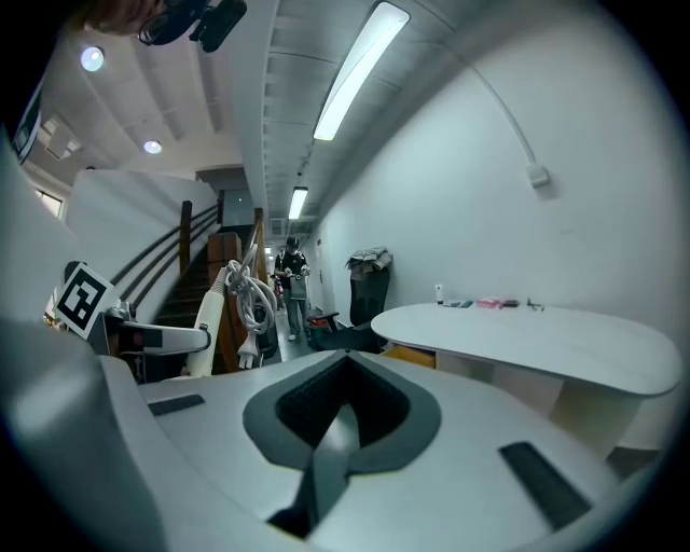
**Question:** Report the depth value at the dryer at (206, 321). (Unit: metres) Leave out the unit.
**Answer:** 0.165

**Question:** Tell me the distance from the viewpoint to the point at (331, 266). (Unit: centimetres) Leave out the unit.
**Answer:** 306.7

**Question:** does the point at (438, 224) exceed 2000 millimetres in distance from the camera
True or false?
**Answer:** false

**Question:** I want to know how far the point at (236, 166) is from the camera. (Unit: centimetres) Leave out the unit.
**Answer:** 376.2

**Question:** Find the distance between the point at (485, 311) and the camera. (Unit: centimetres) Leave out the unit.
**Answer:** 61.4

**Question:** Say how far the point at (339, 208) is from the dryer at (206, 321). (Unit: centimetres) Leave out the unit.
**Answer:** 252.0

